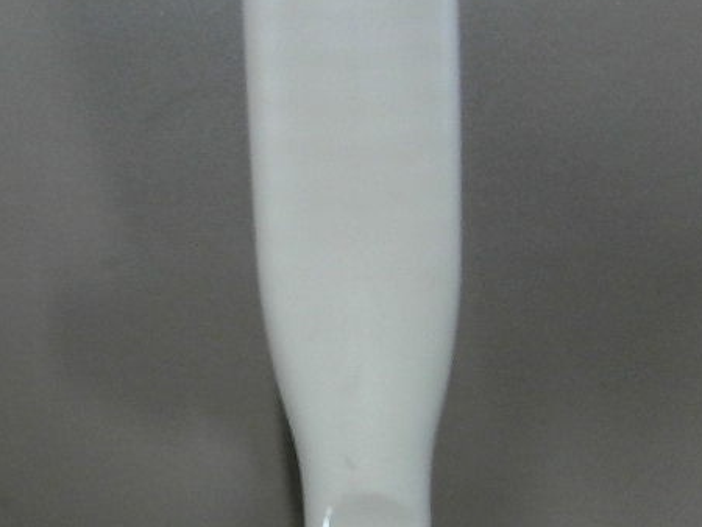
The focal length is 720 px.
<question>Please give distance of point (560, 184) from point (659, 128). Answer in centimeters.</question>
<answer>3.4</answer>
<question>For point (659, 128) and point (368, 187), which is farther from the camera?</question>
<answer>point (659, 128)</answer>
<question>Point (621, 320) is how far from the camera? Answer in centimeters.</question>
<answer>22.9</answer>
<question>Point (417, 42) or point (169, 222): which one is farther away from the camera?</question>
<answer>point (169, 222)</answer>
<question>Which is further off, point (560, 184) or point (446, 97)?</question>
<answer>point (560, 184)</answer>
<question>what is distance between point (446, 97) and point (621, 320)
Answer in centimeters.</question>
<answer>11.8</answer>
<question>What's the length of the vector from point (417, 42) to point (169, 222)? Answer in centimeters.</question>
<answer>11.3</answer>
